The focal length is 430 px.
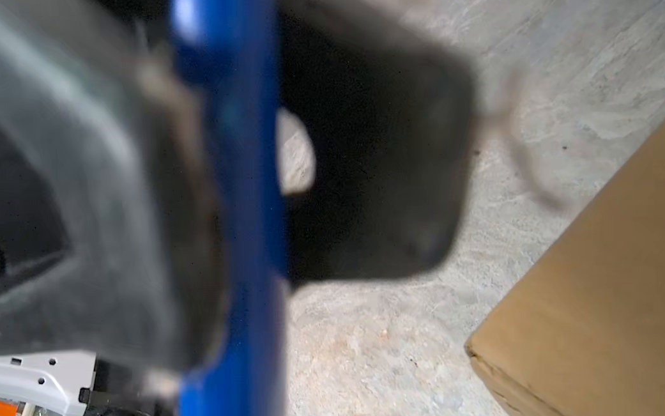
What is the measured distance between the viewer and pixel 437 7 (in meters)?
0.608

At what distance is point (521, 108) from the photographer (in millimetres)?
473

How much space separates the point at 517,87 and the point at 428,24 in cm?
16.0

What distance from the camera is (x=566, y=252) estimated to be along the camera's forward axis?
0.192m

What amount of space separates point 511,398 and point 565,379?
0.023 m

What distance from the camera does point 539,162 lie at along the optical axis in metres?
0.434

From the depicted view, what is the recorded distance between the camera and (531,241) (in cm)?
39.7

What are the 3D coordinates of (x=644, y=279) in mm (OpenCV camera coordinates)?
(102, 25, 175)

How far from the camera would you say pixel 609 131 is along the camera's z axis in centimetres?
42.2

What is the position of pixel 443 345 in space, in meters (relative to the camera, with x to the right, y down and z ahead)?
(0.089, 0.110, 0.380)

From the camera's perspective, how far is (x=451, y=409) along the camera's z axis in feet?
1.140

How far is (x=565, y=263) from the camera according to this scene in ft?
0.622

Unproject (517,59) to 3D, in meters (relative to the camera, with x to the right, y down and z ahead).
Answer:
(0.165, -0.124, 0.507)

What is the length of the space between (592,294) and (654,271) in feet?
0.057

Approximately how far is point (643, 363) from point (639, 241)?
4.2cm

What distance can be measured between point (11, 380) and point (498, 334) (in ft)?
1.140

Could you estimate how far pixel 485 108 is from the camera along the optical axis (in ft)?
1.616
